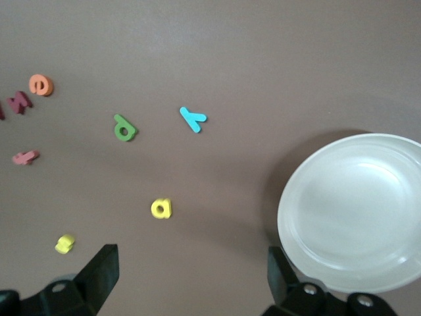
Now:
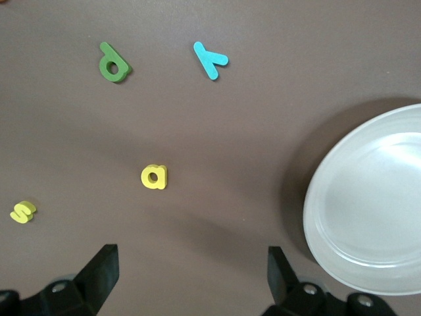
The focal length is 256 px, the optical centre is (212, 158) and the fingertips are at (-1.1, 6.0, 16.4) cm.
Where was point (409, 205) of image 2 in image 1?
[371, 213]
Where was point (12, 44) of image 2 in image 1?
[54, 121]
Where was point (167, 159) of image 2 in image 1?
[170, 194]
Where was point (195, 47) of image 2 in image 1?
[181, 110]
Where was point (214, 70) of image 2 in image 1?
[196, 125]
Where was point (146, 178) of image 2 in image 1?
[155, 210]
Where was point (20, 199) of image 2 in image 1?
[62, 233]
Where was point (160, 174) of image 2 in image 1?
[165, 206]
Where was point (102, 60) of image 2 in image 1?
[116, 126]
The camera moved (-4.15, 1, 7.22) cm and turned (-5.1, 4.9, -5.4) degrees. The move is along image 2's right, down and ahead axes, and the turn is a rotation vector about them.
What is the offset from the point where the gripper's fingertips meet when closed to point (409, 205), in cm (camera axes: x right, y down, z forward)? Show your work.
In image 1: (371, 213)
Lens distortion: small
Corrected for the turn = (371, 213) rotated by (5.1, -4.9, 5.4) degrees = (335, 200)
Shift in x = 335 − 409 = -74 px
Pixels from centre = 335 − 212 = 123 px
Depth = (focal length × move right − pixels from centre × move ahead) / shift = (256 × (-4.15) − 123 × 7.22) / (-74) = (-1062.4 − 888.06) / (-74) = -1950.46 / (-74) = 26.4 cm
Right of the camera ≈ 20.7 cm
Down from the camera ≈ 4.9 cm
Offset = (right, down, depth) − fingertips = (20.7, 4.9, 26.4) − (-1.1, 6.0, 16.4) = (21.8, -1.1, 10.0) cm
Between the fingers? no
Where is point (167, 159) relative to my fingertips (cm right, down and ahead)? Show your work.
In image 1: (170, 194)
Lens distortion: small
Corrected for the turn = (170, 194) rotated by (5.1, -4.9, 5.4) degrees = (145, 166)
Shift in x = 145 − 167 = -22 px
Pixels from centre = 145 − 212 = -67 px
Depth = (focal length × move right − pixels from centre × move ahead) / shift = (256 × (-4.15) − (-67) × 7.22) / (-22) = (-1062.4 − (-483.74)) / (-22) = -578.66 / (-22) = 26.3 cm
Right of the camera = (x − centre x) × depth / focal length = (167 − 212) × 26.3 / 256 = -4.6 cm
Down from the camera = (y − centre y) × depth / focal length = (159 − 158) × 26.3 / 256 = 0.1 cm
Offset = (right, down, depth) − fingertips = (-4.6, 0.1, 26.3) − (-1.1, 6.0, 16.4) = (-3.5, -5.9, 9.9) cm
Between the fingers? no
